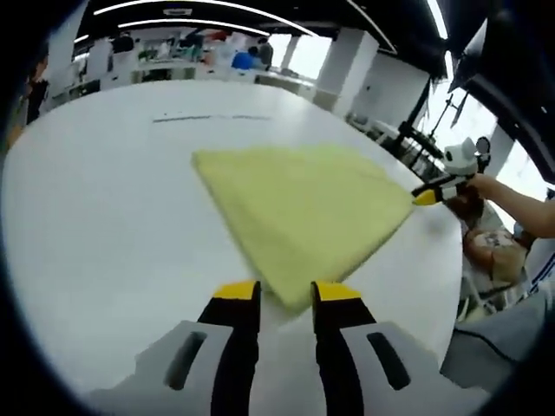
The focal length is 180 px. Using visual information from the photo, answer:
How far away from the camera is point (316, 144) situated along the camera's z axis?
381 millimetres

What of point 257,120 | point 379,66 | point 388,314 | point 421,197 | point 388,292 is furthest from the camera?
point 379,66

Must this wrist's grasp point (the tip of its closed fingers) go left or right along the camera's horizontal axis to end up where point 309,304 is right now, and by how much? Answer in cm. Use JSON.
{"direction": "right", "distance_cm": 2.2}

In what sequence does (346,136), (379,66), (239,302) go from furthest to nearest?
1. (379,66)
2. (346,136)
3. (239,302)

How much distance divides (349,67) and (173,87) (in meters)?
4.037

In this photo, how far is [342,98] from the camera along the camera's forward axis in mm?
3453

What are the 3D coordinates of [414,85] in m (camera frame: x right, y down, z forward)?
(2.973, -2.757, 2.771)

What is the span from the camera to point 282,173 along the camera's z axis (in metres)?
0.244

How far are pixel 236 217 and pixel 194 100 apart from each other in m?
0.432

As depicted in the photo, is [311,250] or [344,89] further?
[344,89]

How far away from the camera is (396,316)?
13.7 centimetres

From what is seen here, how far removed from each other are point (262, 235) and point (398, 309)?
0.164 metres

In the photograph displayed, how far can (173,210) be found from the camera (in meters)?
0.152

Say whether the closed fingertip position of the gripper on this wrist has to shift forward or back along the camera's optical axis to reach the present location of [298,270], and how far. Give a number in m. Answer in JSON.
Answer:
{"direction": "forward", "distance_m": 0.025}

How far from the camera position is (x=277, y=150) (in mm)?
292

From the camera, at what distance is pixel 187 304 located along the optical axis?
10.1cm

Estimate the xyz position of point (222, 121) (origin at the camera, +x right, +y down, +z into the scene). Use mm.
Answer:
(-128, -170, 334)

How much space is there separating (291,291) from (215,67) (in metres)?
2.406

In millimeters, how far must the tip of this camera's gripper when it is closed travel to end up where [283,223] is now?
65

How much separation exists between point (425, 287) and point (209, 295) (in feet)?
0.833

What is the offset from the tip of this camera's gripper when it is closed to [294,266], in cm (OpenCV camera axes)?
(1.0, 0.2, 2.7)

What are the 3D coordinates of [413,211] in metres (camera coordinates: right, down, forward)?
(0.264, 0.014, 0.314)

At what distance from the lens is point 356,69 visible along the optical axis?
3.058 m

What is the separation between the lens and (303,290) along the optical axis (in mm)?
137

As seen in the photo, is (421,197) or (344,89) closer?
(421,197)

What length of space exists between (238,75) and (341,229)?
2380mm

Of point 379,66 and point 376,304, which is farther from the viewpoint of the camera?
point 379,66
